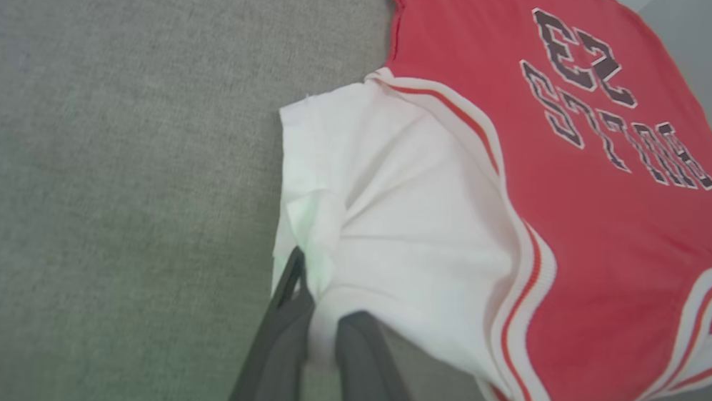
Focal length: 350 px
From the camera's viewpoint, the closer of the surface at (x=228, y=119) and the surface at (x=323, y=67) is the surface at (x=228, y=119).
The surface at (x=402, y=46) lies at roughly 183 mm from the camera.
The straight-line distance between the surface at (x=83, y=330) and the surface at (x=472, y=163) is 165 mm.
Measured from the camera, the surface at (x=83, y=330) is 108 mm away.
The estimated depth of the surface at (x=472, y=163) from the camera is 163 mm.
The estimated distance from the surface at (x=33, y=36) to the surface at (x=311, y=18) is 122 mm.
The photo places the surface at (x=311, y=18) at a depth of 173 mm.
